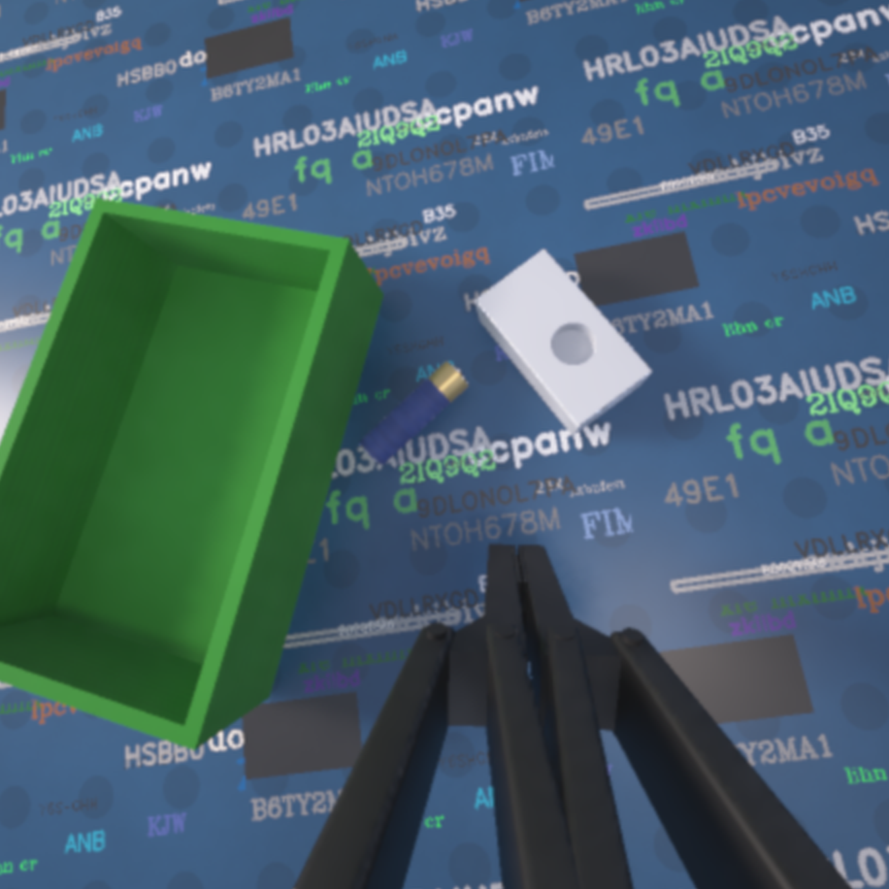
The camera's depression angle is 77 degrees.
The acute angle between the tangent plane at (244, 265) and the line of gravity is 0 degrees.
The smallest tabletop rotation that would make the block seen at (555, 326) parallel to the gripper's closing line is 52 degrees.
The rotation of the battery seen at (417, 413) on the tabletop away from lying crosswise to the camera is 42 degrees.
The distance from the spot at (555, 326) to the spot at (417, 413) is 0.065 m.
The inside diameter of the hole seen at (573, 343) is 0.018 m.
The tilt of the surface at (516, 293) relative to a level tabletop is 0 degrees.
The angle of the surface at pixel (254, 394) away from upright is 90 degrees.
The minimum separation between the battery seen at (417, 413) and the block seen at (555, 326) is 0.021 m.
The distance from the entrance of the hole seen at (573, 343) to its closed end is 0.008 m.
